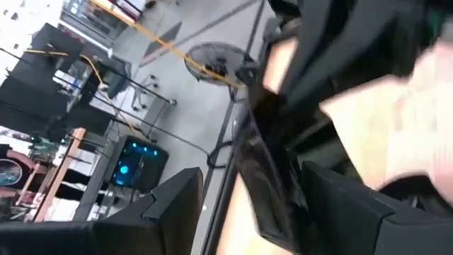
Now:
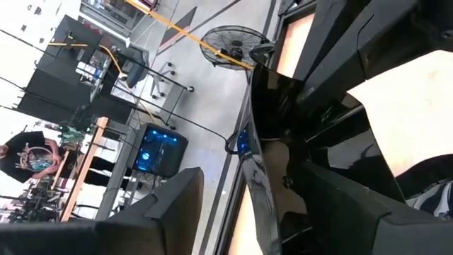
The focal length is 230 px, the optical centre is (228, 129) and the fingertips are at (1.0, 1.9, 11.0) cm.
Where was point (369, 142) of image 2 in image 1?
[340, 156]
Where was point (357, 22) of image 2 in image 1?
[328, 55]
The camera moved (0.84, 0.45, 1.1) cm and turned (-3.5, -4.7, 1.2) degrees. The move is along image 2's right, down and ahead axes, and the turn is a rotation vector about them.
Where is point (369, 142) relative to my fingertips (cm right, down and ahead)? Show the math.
Same point in image 1: (340, 156)
Lens distortion: small
Without the rotation = (340, 156) rotated by (3.5, 4.7, -1.2) degrees = (364, 140)
Shift in x = 364 - 369 = -5 px, too small to triangulate
Depth ≈ 12.0 cm
Right of the camera = (x - centre x) * depth / focal length = (369 - 228) * 12.0 / 230 = 7.4 cm
Down from the camera = (y - centre y) * depth / focal length = (142 - 129) * 12.0 / 230 = 0.7 cm
From the fingertips = (right, down, depth) - fingertips = (7.4, 0.7, 12.0) - (1.0, 1.9, 11.0) = (6.4, -1.2, 1.0) cm
Between the fingers? no
